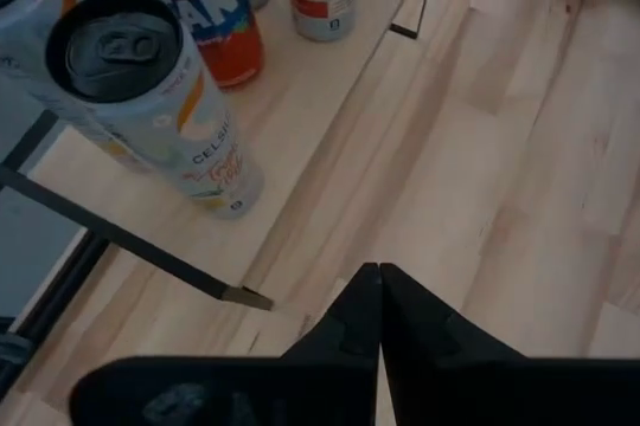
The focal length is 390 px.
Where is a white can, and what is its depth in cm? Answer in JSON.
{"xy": [321, 19], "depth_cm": 31.1}
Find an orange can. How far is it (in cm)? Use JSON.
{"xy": [218, 19], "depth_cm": 25.2}
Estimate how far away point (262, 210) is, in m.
0.295
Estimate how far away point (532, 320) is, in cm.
41.3
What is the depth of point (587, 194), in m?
0.454
